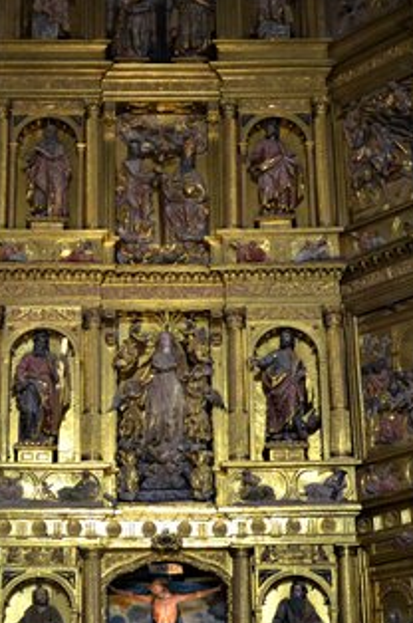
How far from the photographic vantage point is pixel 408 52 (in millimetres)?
21061

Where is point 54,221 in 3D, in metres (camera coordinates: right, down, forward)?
(-2.13, -1.26, 21.47)

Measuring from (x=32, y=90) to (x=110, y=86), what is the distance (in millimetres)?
1122

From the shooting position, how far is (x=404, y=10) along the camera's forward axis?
21.0 m

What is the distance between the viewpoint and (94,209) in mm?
21431

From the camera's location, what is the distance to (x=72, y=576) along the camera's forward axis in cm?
1972

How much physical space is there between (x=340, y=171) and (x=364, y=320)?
2.28 m

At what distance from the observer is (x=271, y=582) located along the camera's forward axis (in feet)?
64.7

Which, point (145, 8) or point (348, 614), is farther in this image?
point (145, 8)

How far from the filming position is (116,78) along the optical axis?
2223 centimetres

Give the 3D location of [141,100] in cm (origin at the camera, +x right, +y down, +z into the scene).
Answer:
(-94, -307, 2223)

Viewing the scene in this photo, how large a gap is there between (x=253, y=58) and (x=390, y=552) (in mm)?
7381

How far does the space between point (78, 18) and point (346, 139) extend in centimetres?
447

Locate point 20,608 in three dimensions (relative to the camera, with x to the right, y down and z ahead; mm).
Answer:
(-2363, 3775, 19632)

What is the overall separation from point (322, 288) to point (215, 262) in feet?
5.00

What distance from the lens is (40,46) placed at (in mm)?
22089

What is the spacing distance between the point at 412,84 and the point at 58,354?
19.9ft

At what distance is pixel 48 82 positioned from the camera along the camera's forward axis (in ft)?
72.4

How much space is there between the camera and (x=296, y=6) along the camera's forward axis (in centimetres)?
2277
